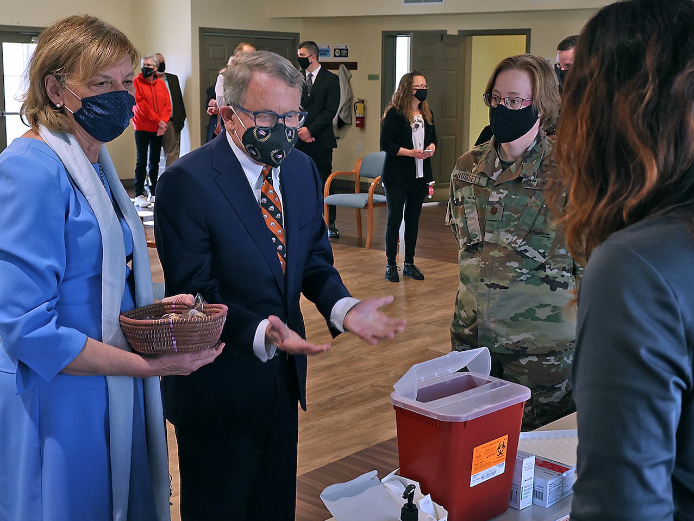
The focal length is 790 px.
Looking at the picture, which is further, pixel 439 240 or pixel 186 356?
pixel 439 240

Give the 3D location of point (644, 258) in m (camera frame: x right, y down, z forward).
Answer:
(0.32, 0.00, 0.84)

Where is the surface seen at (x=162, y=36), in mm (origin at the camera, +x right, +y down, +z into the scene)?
(-2634, -3199, 11429)

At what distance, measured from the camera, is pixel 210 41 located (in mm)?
11233

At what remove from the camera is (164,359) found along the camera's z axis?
170cm

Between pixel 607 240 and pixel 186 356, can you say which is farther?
pixel 186 356

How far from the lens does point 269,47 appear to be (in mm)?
12035

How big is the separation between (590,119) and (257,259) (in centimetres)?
114

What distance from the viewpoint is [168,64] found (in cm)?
1143

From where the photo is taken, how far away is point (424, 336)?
5154mm

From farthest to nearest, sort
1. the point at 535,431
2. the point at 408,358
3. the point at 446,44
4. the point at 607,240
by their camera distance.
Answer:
1. the point at 446,44
2. the point at 408,358
3. the point at 535,431
4. the point at 607,240

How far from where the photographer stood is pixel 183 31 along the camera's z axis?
36.4ft

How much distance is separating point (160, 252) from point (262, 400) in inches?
17.7

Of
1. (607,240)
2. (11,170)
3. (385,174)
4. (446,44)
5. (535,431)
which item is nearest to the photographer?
(607,240)

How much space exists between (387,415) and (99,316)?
7.96 feet

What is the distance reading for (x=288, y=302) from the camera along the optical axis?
2.01 meters

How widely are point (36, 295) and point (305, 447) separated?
7.10 ft

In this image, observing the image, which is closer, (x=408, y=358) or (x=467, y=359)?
(x=467, y=359)

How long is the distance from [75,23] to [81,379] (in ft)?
2.50

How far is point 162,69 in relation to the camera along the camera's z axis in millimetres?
10700

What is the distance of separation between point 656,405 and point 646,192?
24cm

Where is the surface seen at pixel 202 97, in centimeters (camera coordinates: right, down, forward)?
(-203, -230, 1125)

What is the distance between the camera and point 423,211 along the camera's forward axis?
10.1 metres
